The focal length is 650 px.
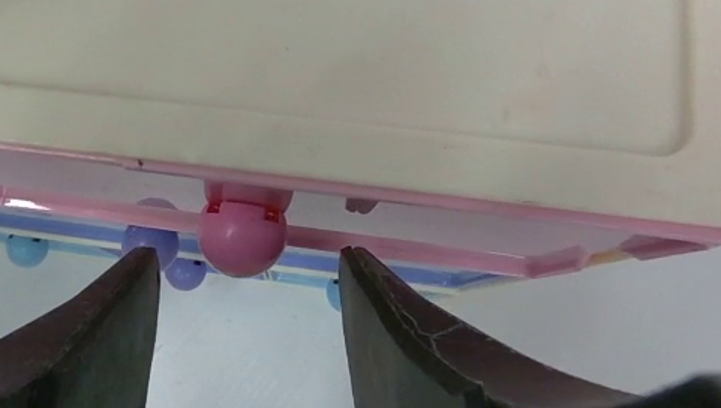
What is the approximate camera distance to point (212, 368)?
31.7 centimetres

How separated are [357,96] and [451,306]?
0.821 feet

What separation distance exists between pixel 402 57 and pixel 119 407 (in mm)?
71

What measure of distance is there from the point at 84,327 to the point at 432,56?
0.066m

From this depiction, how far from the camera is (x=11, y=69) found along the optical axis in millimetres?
95

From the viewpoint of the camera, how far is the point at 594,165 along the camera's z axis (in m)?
0.102

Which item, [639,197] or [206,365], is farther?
[206,365]

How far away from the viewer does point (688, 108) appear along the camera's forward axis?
0.343 ft

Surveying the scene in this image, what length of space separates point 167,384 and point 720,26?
0.921ft

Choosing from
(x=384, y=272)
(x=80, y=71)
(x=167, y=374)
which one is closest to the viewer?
(x=80, y=71)

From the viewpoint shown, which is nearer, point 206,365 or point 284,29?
point 284,29

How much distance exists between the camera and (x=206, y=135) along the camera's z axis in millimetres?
96

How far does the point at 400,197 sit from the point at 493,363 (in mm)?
28

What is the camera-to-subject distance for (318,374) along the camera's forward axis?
1.059ft

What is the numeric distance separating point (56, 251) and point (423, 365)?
28.6 cm

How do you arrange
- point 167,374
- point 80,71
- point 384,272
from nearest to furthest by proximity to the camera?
point 80,71 < point 384,272 < point 167,374

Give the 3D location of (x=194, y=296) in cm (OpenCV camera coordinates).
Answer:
(-8.5, 4.7, 32.3)

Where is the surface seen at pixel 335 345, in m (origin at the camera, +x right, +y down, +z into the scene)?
(-0.014, 0.070, 0.327)

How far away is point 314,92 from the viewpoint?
10.0cm

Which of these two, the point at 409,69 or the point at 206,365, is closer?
the point at 409,69

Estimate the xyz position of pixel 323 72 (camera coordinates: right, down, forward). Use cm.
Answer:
(-0.6, -2.0, 10.1)

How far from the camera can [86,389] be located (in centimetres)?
8.1

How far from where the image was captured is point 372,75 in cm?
10.1
